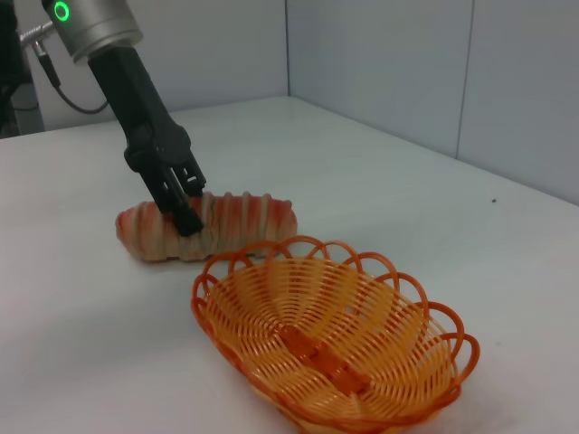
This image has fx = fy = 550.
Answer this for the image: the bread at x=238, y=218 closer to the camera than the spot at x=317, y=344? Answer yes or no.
No
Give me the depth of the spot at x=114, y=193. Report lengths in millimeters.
595
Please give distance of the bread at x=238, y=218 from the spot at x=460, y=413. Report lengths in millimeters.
225
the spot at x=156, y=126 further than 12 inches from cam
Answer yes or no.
Yes
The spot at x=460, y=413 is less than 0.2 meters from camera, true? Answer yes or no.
No
